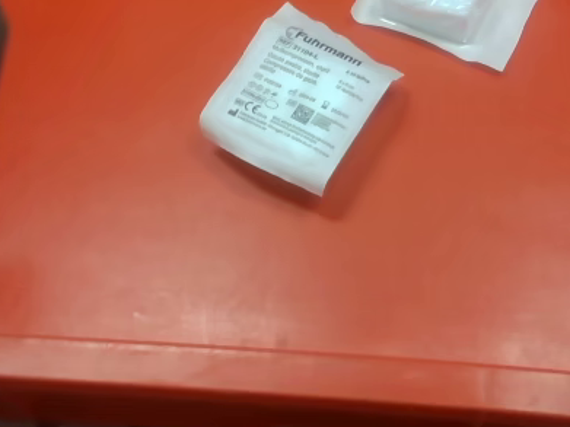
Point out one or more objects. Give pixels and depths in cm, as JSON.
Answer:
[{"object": "bandage packet", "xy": [301, 95], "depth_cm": 41.2}, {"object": "red box", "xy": [292, 379], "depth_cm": 31.1}]

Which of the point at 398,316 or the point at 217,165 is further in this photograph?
the point at 217,165

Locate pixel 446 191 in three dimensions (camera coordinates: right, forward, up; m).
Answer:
(0.077, 0.418, 0.010)

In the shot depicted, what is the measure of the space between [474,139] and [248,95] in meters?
0.112

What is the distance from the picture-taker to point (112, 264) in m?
0.416

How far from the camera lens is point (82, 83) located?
45.8cm

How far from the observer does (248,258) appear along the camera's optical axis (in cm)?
41.2

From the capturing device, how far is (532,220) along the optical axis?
0.410 m

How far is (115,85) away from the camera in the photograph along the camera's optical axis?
45.7 centimetres

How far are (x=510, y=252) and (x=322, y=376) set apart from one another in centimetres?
13.5

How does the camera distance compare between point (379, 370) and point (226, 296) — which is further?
point (226, 296)

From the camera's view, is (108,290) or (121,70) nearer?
(108,290)

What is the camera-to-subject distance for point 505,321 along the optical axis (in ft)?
1.285

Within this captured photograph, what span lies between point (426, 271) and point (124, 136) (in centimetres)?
16.3

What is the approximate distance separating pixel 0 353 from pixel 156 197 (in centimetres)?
12.6

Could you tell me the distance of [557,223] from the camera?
40.8 cm

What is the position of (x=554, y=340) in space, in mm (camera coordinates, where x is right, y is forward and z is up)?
(117, 387, -55)

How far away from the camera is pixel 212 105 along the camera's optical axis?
41.6 centimetres
